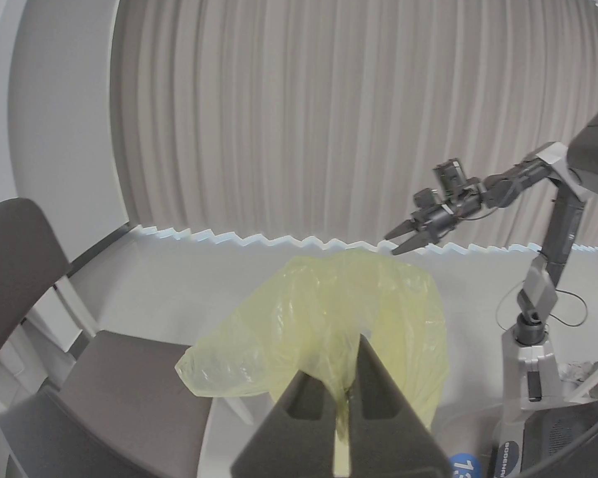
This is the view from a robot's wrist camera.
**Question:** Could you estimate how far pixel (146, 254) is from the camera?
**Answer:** 1.53m

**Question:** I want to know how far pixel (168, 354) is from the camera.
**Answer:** 0.42m

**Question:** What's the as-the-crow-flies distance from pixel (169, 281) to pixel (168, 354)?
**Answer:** 1.01m

